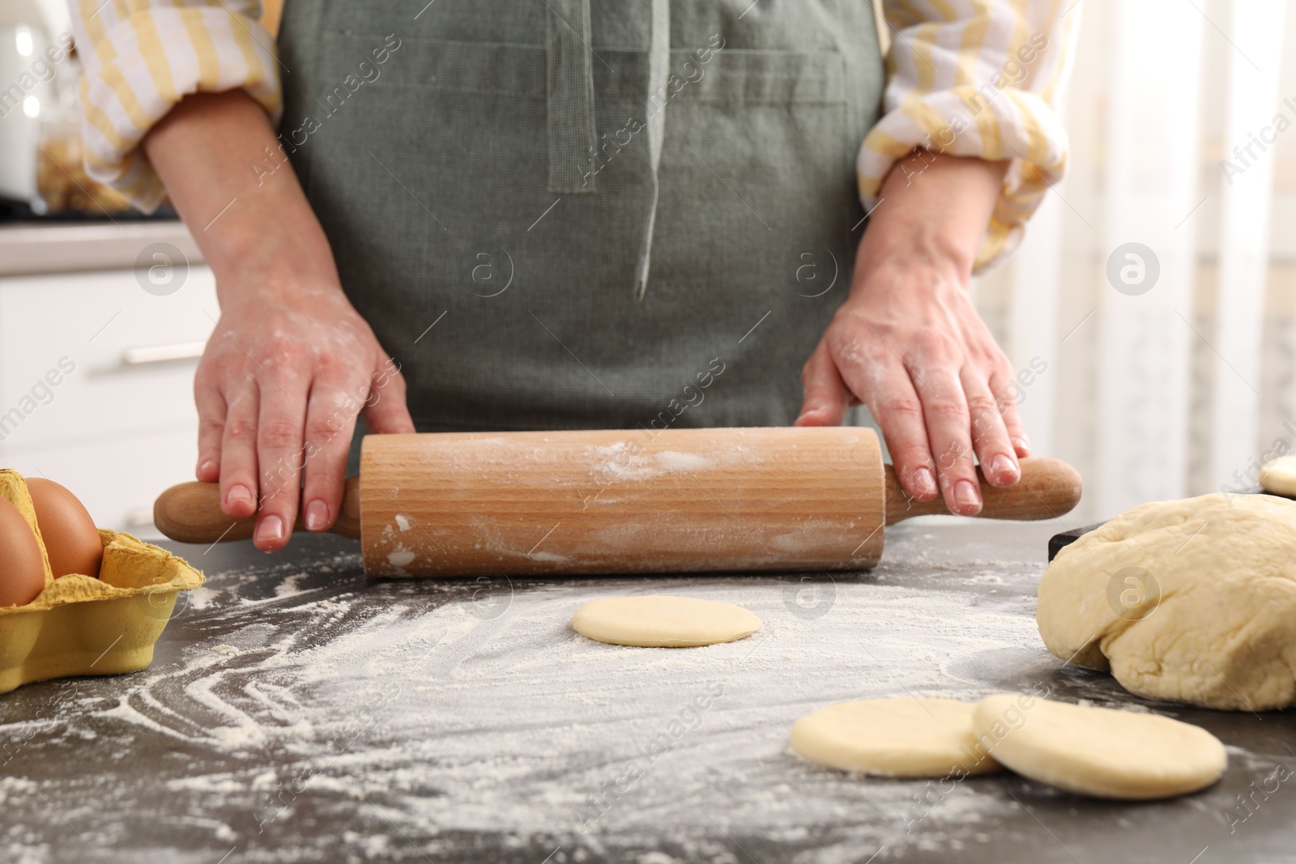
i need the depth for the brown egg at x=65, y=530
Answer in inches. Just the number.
28.5
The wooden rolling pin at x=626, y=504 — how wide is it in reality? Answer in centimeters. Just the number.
6.7
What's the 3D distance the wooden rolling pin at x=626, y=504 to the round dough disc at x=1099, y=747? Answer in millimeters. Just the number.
290
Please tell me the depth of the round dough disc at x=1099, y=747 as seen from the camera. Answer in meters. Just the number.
0.614
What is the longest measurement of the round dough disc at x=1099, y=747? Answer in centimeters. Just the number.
9.2
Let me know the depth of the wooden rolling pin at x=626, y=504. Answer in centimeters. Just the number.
83.5
